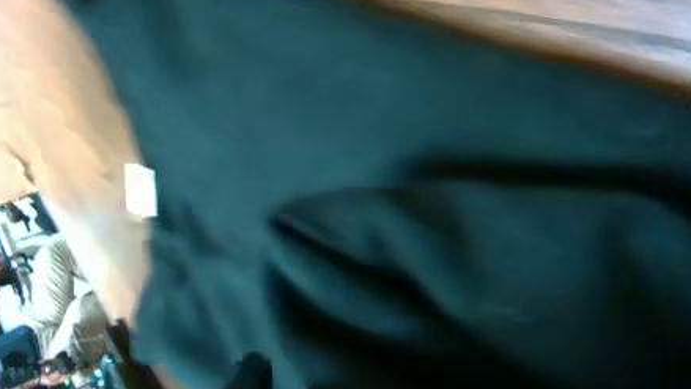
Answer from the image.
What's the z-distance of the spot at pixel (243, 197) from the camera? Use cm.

About 16.3 cm from the camera.

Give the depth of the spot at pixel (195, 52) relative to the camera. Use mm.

Looks like 154 mm.

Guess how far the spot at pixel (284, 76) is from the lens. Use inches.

Close to 5.2 in.

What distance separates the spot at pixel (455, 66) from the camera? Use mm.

It's 98 mm away.

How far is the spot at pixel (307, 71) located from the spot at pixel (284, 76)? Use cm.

Estimated: 0.9 cm.

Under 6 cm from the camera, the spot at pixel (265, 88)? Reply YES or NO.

NO.

